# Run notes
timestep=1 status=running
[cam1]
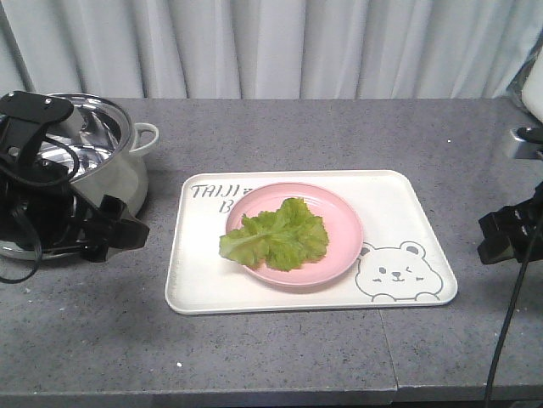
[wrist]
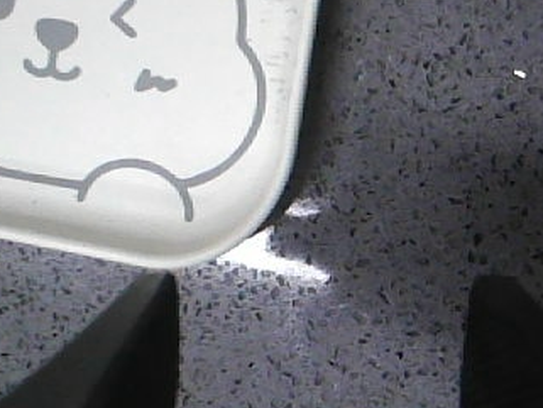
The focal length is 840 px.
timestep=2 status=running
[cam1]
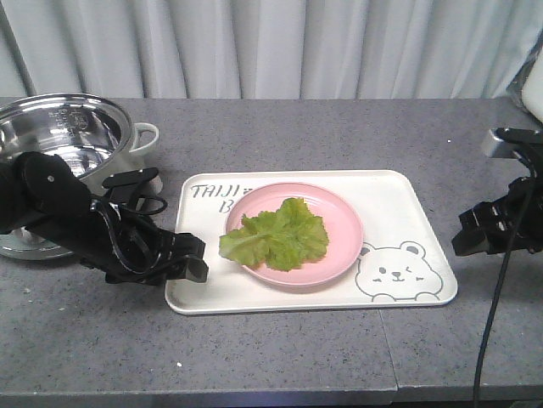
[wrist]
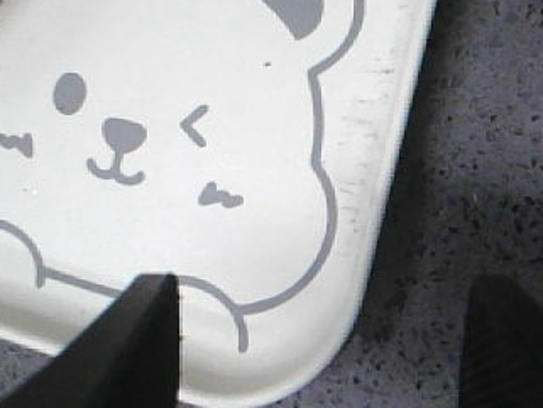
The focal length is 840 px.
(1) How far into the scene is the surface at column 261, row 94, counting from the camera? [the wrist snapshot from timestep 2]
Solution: The depth is 7.7 inches.
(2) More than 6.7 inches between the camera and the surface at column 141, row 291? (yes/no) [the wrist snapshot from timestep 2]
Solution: no
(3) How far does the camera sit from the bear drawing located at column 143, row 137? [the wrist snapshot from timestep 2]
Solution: That's 8.0 inches.
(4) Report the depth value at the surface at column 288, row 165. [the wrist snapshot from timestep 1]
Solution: Around 7.6 inches.
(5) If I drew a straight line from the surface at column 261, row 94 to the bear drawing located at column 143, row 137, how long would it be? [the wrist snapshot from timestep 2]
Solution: approx 1.2 inches
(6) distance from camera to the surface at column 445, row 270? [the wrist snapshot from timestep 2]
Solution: 7.3 inches from the camera.
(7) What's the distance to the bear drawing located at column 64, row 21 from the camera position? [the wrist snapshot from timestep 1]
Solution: I'd estimate 8.6 inches.
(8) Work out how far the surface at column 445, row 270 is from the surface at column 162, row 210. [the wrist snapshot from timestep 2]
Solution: Close to 2.6 inches.
